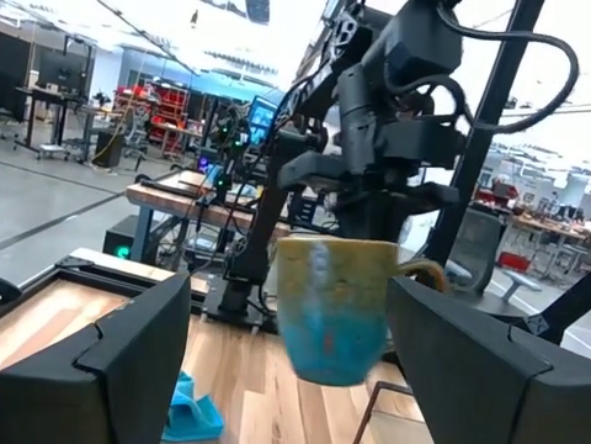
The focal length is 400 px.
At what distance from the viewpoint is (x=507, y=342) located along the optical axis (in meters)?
0.072

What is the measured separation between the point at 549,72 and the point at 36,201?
542.7 centimetres

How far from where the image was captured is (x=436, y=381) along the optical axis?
0.281 ft

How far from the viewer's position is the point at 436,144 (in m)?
0.343

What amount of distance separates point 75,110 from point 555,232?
6164 millimetres

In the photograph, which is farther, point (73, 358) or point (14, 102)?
point (14, 102)

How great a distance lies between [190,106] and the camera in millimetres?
5139

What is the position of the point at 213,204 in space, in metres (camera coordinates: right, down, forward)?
(-0.378, -0.081, 1.799)

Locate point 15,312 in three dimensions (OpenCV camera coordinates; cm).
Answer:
(-47.1, 15.2, 62.5)

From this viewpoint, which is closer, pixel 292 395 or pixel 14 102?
pixel 292 395

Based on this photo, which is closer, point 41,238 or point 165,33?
point 41,238

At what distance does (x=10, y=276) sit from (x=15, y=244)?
53.1cm

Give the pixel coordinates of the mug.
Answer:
[333,307]

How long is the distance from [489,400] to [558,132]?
5572 mm

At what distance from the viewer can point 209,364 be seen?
661mm

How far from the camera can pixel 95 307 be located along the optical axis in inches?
28.33

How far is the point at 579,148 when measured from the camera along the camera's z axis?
4.702 metres

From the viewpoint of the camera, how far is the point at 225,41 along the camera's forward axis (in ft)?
16.398
